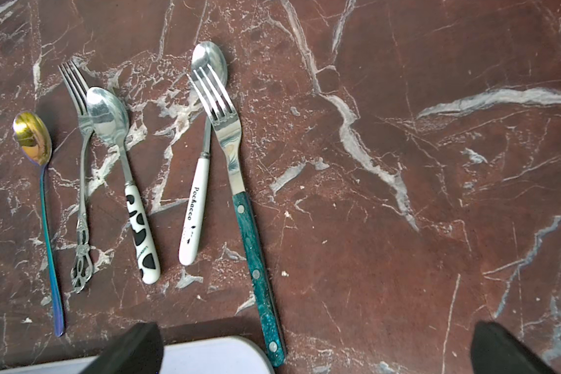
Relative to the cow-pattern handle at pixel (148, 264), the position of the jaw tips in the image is lower.
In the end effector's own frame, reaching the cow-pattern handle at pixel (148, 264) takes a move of 5 in to the left, 4 in down and 5 in forward.
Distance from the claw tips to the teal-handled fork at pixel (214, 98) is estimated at 9 in.
